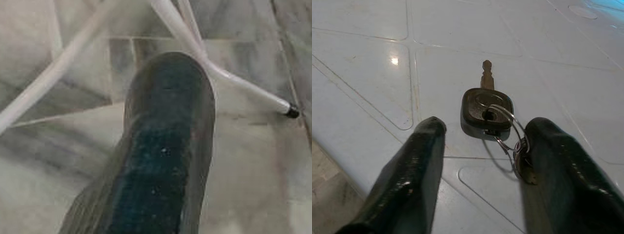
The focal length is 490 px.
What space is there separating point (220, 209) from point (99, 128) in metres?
0.241

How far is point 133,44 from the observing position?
0.895m

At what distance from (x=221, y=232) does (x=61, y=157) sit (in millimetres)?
285

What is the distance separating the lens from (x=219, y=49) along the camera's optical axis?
0.939 m

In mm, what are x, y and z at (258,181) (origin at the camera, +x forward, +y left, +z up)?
(848, -177, -113)

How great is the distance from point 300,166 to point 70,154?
1.297 feet

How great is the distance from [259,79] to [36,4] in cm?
43.3

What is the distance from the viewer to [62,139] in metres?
0.826

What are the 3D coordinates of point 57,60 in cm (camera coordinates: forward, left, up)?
(72.6, 13.9, 8.1)

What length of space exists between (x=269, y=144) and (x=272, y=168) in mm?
43

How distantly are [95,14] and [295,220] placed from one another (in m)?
0.481

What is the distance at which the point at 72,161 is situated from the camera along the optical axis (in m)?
0.816

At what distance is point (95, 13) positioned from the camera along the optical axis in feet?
2.168

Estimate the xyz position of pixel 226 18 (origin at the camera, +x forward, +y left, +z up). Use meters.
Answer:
(0.965, -0.141, 0.196)

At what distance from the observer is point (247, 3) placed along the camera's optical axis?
38.77 inches

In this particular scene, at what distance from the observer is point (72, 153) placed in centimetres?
82.0

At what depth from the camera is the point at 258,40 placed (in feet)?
3.151

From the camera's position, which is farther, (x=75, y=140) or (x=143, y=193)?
(x=75, y=140)

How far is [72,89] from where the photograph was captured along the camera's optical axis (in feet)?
2.812
